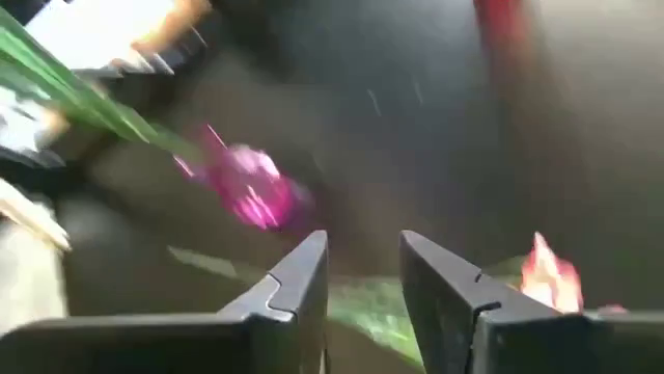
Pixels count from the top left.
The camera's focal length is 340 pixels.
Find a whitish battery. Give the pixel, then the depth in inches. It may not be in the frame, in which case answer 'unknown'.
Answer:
unknown
